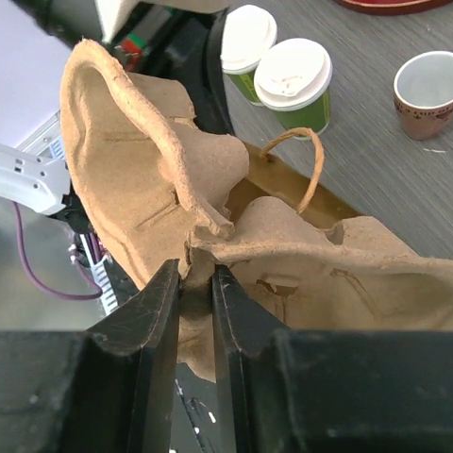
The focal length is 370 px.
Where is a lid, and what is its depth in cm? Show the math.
Position in the image: (293, 71)
Edges: (254, 80), (330, 64)
Apparent size = sqrt((330 - 254)^2 + (80 - 64)^2) = 78 px
Real size: about 8.6 cm
Depth = focal length * real size / apparent size = 370 * 8.6 / 78 = 40.8 cm
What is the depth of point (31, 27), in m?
0.611
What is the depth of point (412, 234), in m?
0.427
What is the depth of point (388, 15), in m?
0.511
